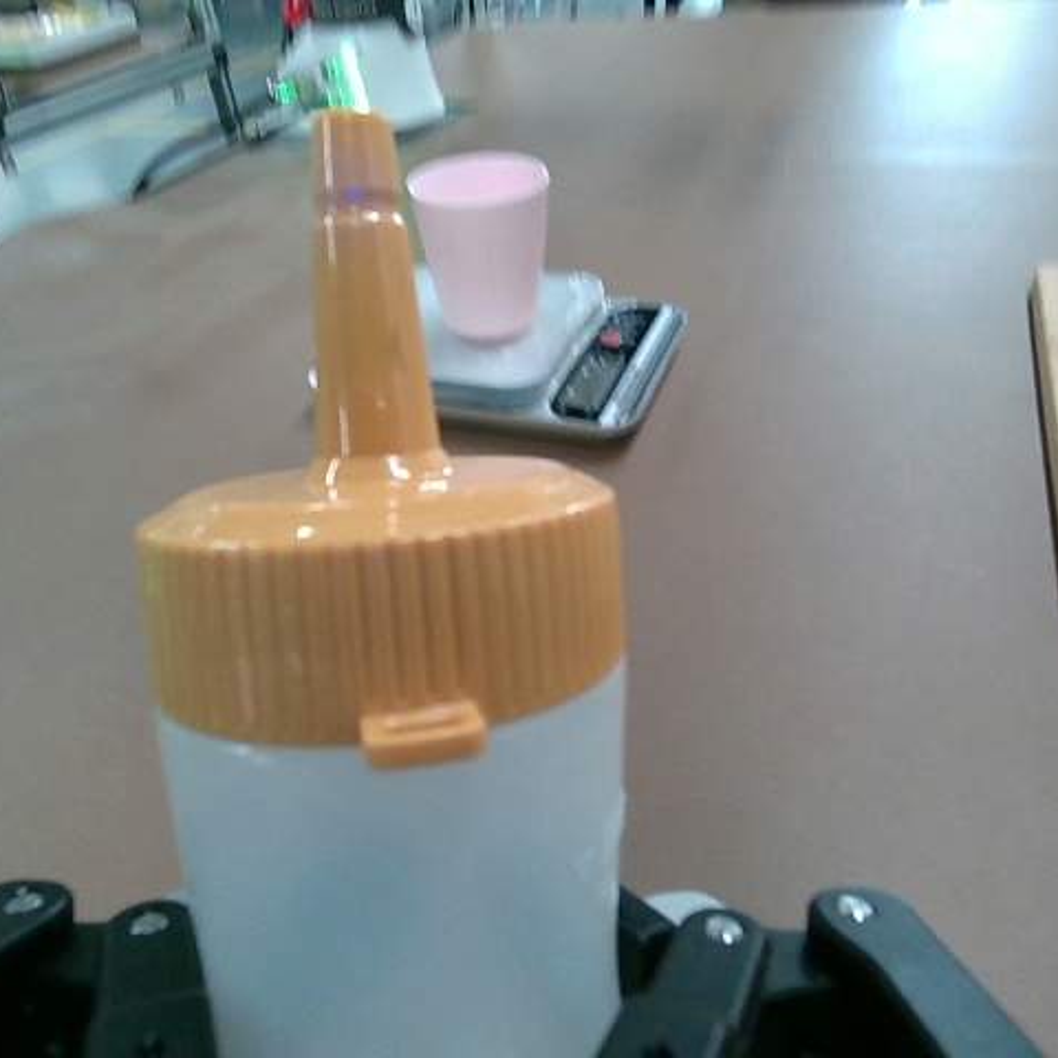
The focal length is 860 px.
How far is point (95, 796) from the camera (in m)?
0.320
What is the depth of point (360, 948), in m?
0.078
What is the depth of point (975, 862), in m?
0.268
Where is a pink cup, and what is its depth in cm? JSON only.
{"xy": [481, 203], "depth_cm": 42.8}
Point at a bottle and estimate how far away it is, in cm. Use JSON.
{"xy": [389, 622], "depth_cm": 7.0}
